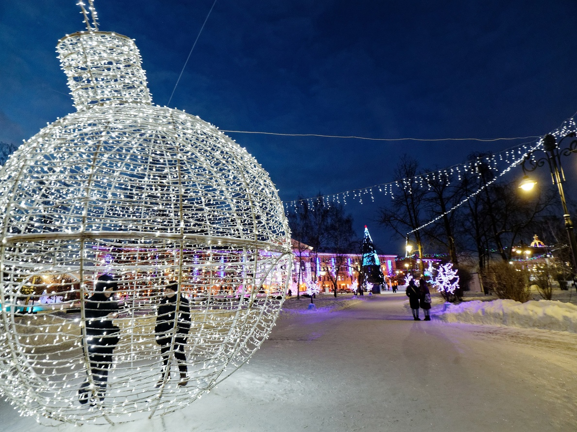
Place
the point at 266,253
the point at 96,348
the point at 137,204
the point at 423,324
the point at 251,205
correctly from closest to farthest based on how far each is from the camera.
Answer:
the point at 137,204 < the point at 251,205 < the point at 266,253 < the point at 96,348 < the point at 423,324

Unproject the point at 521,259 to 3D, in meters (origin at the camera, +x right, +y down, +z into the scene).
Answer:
(11.74, 2.21, 15.24)

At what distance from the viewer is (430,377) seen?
4428 mm

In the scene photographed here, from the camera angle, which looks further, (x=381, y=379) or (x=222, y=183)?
(x=381, y=379)

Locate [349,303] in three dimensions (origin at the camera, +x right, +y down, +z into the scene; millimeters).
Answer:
(4382, 6295, 21589)

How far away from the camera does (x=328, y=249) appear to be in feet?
101

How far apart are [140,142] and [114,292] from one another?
1.43 meters

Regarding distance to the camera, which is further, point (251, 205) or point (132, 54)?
point (132, 54)

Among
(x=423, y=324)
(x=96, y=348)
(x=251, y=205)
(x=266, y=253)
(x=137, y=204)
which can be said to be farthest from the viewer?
(x=423, y=324)

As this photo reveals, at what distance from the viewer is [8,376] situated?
2.38 meters

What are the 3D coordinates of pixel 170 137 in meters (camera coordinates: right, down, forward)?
(-1.06, -0.70, 2.71)

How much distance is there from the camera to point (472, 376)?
441cm

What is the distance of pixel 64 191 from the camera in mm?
3331

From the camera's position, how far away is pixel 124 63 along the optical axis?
11.9 ft

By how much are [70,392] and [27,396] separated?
7.01 feet

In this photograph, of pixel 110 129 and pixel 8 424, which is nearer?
pixel 110 129

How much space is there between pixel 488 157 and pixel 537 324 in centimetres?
794

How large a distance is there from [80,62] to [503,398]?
6435 mm

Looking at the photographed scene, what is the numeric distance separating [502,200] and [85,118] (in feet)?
78.7

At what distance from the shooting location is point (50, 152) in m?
2.56

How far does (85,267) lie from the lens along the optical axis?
2139 millimetres

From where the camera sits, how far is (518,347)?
6081mm

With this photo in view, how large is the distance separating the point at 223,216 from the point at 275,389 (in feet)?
9.05
